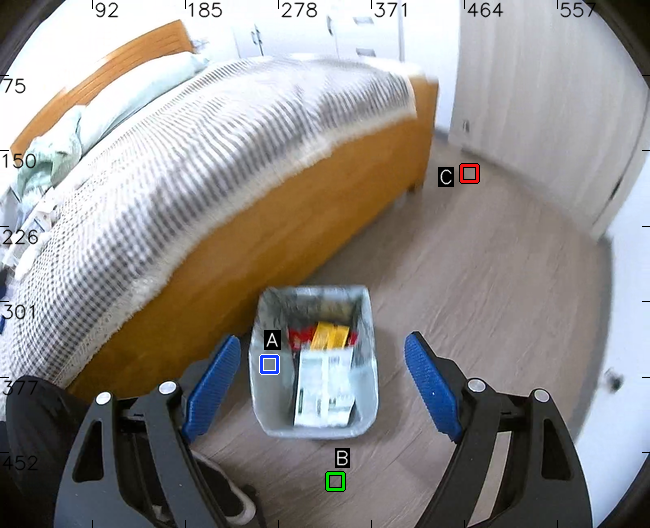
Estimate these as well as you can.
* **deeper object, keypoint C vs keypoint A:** keypoint C
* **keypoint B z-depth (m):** 0.412
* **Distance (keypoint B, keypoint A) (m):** 0.323
